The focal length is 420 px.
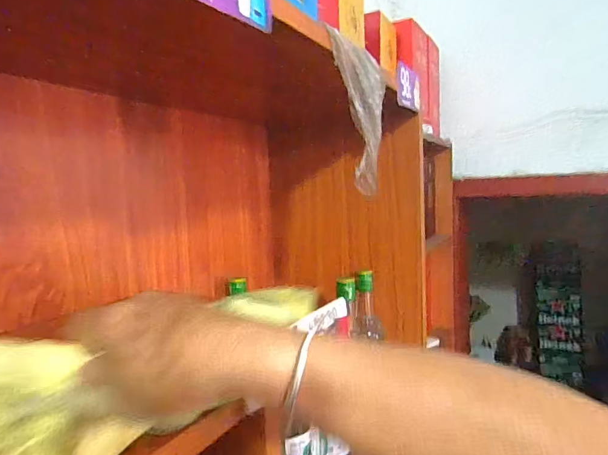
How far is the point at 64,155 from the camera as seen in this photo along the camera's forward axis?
0.464m

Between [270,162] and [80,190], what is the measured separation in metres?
0.392

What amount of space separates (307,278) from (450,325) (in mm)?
890

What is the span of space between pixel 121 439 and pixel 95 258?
34.0 cm

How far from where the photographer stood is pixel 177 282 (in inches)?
24.12

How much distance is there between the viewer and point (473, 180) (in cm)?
156.6

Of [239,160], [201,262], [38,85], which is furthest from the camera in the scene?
[239,160]

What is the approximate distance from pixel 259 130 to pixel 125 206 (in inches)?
12.80

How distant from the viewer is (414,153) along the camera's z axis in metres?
0.700

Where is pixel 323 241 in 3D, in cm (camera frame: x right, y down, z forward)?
(3.6, 2.6, 77.8)

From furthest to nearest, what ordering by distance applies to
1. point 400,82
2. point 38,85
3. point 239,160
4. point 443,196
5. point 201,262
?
1. point 443,196
2. point 239,160
3. point 201,262
4. point 400,82
5. point 38,85

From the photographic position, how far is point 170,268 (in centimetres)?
60.3

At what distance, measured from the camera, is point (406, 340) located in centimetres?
71.7

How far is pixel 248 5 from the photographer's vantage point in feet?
0.910

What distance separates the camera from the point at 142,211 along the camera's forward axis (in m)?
0.563

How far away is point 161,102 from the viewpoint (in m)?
0.584

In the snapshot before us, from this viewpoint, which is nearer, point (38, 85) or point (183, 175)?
point (38, 85)

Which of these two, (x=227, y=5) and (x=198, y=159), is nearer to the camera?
(x=227, y=5)

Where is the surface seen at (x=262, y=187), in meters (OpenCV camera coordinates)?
(-0.078, -0.075, 0.799)

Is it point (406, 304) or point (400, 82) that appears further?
point (406, 304)

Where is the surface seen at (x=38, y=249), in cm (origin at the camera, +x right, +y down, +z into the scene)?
(-27.8, 2.3, 44.2)

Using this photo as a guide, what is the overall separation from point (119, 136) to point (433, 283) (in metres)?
1.231

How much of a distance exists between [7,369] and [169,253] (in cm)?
35.5
